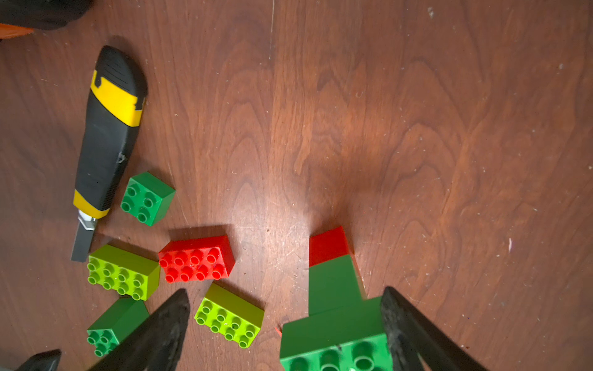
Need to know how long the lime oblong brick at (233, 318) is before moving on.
about 6.3cm
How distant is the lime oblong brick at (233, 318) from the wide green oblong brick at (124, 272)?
about 11.4cm
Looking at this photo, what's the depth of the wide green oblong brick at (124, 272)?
about 20.1cm
